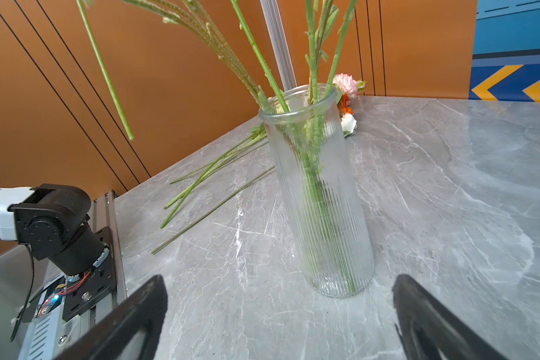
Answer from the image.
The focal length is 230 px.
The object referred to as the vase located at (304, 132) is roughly 210 millimetres long.
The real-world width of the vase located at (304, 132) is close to 68 millimetres.
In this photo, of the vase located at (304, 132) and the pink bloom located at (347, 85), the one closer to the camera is the vase.
